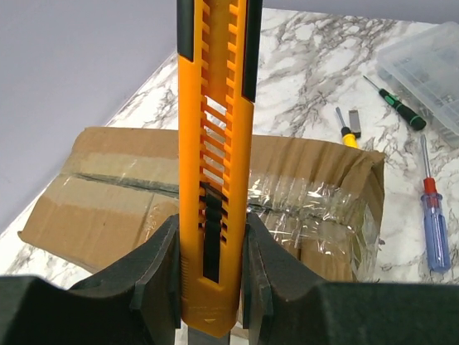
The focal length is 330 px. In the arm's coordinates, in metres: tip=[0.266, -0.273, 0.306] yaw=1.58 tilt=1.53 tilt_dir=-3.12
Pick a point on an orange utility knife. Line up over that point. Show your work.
Orange utility knife: pixel (214, 102)
Spot straight below the gripper: (288, 344)
Error right in the picture ≈ 0.019 m (as if seen from straight overhead; perspective puts the point's pixel left of the landing spot)
Error up in the picture ≈ 0.007 m
Picture right, in the arm's axes = (cos(yaw), sin(yaw)) = (cos(1.58), sin(1.58)) = (-0.009, 1.000)
Picture up, in the arm's axes = (-sin(yaw), cos(yaw)) = (-1.000, -0.009)
Move = error right × picture right + error up × picture up = 0.019 × (-0.009, 1.000) + 0.007 × (-1.000, -0.009) = (-0.007, 0.019) m
New position = tip + move = (0.266, -0.273) + (-0.007, 0.019) = (0.259, -0.254) m
Distance to move = √((-0.007)² + 0.019²) = 0.02025 m
Lined up to begin with (within 0.02 m)? 0.02025 ≥ 0.02, so no
